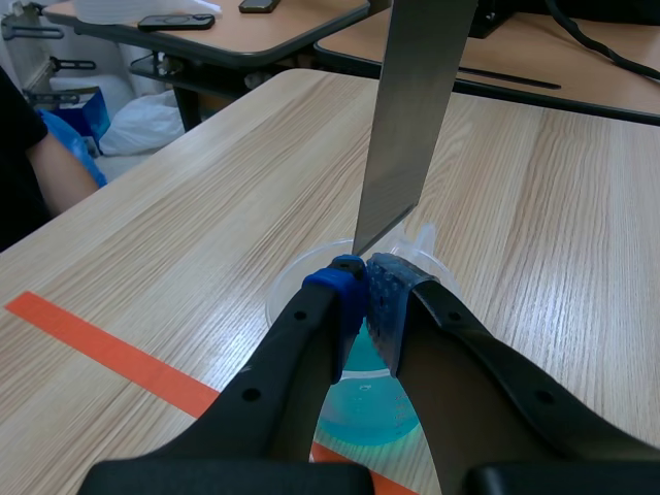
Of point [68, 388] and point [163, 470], point [163, 470] is higher.
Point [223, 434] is 7 inches above the tabletop.
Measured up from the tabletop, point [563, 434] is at 7 inches.
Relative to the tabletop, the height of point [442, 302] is 7 inches.
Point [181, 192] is 0 inches above the tabletop.
